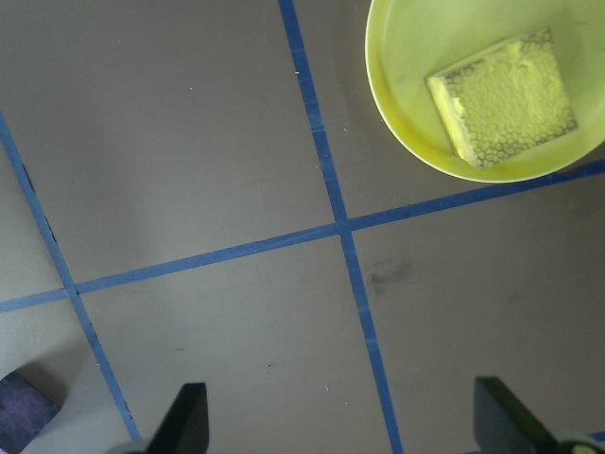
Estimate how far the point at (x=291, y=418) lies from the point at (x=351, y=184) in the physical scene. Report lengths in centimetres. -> About 22.3 centimetres
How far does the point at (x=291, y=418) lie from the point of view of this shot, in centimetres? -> About 40.0 centimetres
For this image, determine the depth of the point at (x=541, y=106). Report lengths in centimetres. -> About 24.5 centimetres
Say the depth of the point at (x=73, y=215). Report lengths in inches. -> About 14.1 inches
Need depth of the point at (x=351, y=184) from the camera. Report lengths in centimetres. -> About 33.1 centimetres
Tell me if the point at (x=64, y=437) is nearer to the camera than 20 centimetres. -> No
